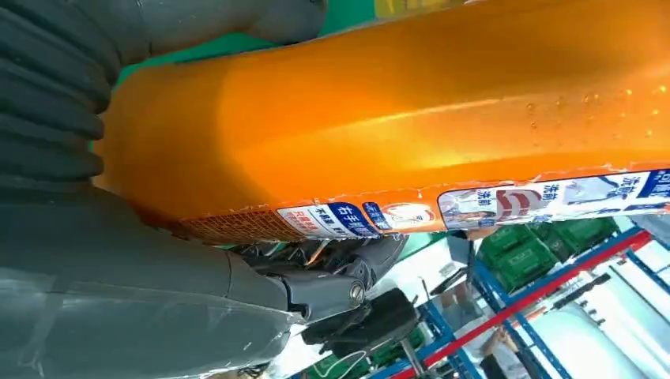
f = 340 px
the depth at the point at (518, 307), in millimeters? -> Around 2272 millimeters
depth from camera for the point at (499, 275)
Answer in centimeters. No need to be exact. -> Around 248 centimeters
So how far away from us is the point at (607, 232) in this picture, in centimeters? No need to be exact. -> Around 247 centimeters
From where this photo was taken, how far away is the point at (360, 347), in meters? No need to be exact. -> Around 0.89 meters
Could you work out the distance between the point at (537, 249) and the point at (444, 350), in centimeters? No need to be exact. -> Around 103 centimeters
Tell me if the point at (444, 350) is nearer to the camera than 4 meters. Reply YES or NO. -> YES
